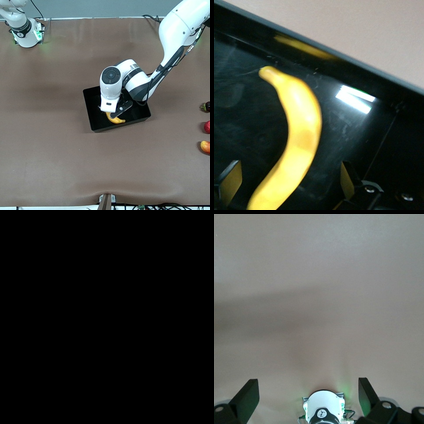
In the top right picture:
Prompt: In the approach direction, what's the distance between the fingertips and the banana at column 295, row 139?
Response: The along-axis distance from the fingertips to the banana at column 295, row 139 works out to 22 mm.

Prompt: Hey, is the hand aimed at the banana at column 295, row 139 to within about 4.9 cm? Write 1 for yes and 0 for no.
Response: 1

